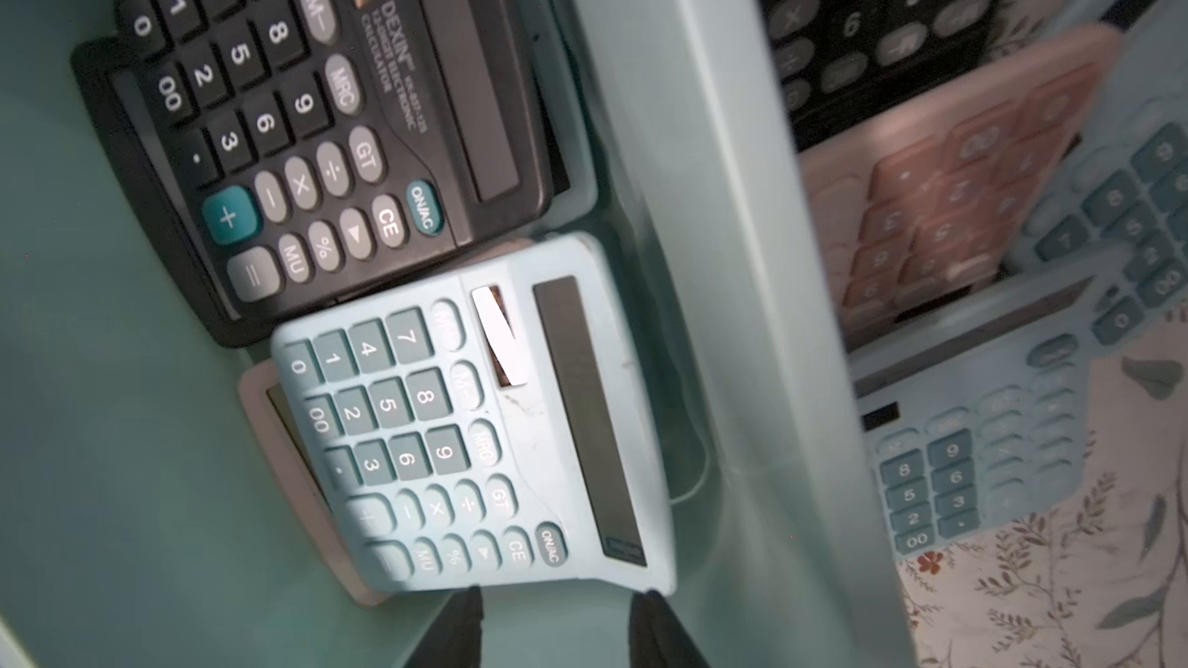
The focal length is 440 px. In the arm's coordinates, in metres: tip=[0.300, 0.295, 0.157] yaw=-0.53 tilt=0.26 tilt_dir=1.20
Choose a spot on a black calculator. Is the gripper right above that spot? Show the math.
Black calculator: pixel (304, 136)
Where the gripper would land: (571, 473)
Error right in the picture ≈ -0.094 m
Error up in the picture ≈ 0.109 m
Picture right, in the arm's axes = (cos(yaw), sin(yaw)) = (cos(-0.53), sin(-0.53)) = (0.863, -0.506)
Picture up, in the arm's axes = (-sin(yaw), cos(yaw)) = (0.506, 0.863)
Move = error right · picture right + error up · picture up = -0.094 · (0.863, -0.506) + 0.109 · (0.506, 0.863) = (-0.026, 0.142) m
Goal = tip + move = (0.300, 0.295) + (-0.026, 0.142) = (0.274, 0.437) m
Distance to move = √((-0.026)² + 0.142²) = 0.144 m
Lined up (within 0.02 m)? 0.144 ≥ 0.02, so no
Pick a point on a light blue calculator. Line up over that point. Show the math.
Light blue calculator: pixel (481, 418)
Where the gripper would land: (571, 473)
Error right in the picture ≈ -0.033 m
Error up in the picture ≈ 0.017 m
Picture right, in the arm's axes = (cos(yaw), sin(yaw)) = (cos(-0.53), sin(-0.53)) = (0.863, -0.506)
Picture up, in the arm's axes = (-sin(yaw), cos(yaw)) = (0.506, 0.863)
Move = error right · picture right + error up · picture up = -0.033 · (0.863, -0.506) + 0.017 · (0.506, 0.863) = (-0.020, 0.031) m
Goal = tip + move = (0.300, 0.295) + (-0.020, 0.031) = (0.280, 0.326) m
Distance to move = √((-0.020)² + 0.031²) = 0.037 m
Lined up before moving (within 0.02 m)? 0.037 ≥ 0.02, so no
